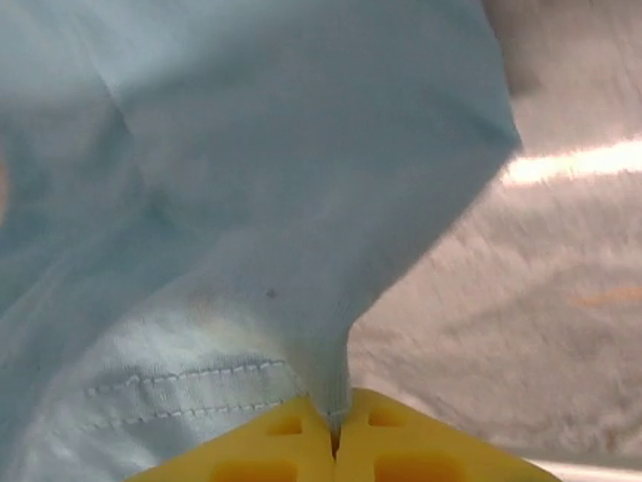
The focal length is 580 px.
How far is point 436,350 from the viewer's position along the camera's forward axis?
0.21 metres

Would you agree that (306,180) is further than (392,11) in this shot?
Yes

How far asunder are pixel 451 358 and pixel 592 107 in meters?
0.10

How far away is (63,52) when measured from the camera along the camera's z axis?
0.21 m

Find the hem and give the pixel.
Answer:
(186, 390)

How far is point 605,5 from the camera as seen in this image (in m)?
0.13

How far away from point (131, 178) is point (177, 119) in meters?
0.04

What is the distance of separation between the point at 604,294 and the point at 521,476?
0.12 metres

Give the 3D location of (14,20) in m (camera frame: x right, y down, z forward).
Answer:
(-0.113, -0.082, 0.209)

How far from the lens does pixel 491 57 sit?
0.465 feet

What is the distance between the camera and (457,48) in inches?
5.57

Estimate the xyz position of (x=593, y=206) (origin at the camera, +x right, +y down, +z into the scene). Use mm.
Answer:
(73, -9, 154)

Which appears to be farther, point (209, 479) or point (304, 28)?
point (304, 28)

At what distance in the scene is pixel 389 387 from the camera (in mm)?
228

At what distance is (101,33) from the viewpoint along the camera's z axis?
0.19 m

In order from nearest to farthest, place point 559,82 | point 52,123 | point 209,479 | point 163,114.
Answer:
1. point 209,479
2. point 559,82
3. point 163,114
4. point 52,123

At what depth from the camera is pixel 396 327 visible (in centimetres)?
20.9

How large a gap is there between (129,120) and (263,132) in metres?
0.06
